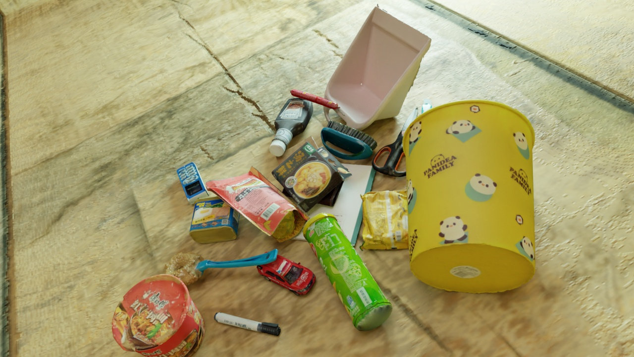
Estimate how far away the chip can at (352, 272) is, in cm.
80.1
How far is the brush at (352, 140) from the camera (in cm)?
103.4
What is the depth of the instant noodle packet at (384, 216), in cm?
87.4
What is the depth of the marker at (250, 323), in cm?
81.2
